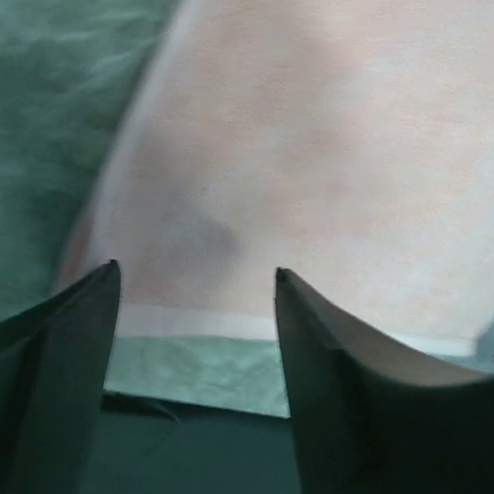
(1) Robot, how far forward along the approach axis is the pink towel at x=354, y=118 from your fingertips in centimetres?
Solution: 7.0
(2) For the pink towel, what's the left/right correction for the gripper in centimetres?
Solution: right: 6.3
